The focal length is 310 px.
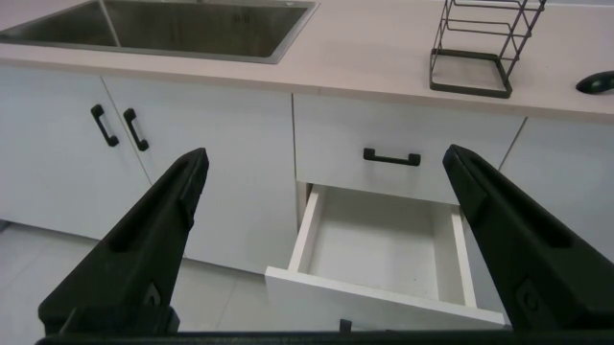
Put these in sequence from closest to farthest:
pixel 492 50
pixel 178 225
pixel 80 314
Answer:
pixel 80 314, pixel 178 225, pixel 492 50

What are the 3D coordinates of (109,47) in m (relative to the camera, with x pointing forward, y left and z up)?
(0.645, 0.400, 0.271)

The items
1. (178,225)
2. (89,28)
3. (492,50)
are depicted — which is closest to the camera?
(178,225)

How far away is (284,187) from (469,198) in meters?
0.595

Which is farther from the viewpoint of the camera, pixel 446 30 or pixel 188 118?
pixel 446 30

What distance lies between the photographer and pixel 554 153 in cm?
51.6

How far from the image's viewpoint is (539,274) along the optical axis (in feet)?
0.261

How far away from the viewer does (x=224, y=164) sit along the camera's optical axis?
0.691m

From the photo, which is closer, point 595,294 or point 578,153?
point 595,294

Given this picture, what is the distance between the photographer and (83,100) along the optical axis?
65.7cm

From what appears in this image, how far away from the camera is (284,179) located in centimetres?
68.4

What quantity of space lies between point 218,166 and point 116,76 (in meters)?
0.257

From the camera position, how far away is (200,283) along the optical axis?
1.050 metres

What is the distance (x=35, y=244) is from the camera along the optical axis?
45.70 inches

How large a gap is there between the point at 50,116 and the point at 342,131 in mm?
663

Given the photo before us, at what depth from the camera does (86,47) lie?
0.651 meters

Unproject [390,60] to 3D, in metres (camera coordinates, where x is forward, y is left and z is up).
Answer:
(0.583, -0.159, 0.220)

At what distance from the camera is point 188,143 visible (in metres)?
0.673

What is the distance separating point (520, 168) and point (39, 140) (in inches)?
41.78

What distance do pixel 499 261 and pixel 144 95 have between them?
663 mm

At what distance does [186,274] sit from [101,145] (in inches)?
20.86

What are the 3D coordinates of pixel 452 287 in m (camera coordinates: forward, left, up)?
(0.608, -0.285, -0.209)

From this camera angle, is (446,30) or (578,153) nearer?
(578,153)
